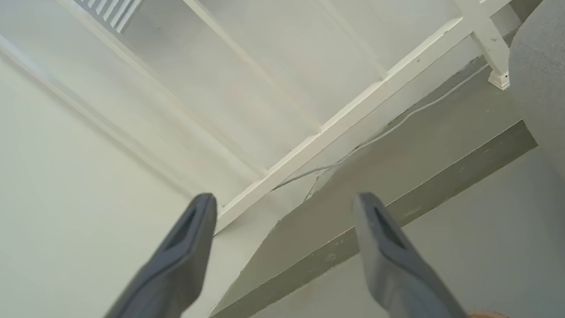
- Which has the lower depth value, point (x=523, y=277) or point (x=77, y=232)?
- Between point (x=523, y=277) and point (x=77, y=232), the one more in the foreground is point (x=523, y=277).
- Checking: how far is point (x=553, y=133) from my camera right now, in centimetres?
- By my estimate, point (x=553, y=133) is 38.8 cm from the camera.
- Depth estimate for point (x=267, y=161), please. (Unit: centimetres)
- The range from the camera to point (x=267, y=161) is 115.1 cm.
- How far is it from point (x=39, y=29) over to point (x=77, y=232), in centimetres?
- Point (x=39, y=29) and point (x=77, y=232) sit about 52.2 cm from each other.
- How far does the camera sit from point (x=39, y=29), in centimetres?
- The camera is separated from point (x=39, y=29) by 84.4 cm.
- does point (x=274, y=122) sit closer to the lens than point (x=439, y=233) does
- nope
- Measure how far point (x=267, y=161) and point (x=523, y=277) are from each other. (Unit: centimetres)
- A straight line from point (x=267, y=161) to point (x=523, y=277) would be 77.6 cm long.
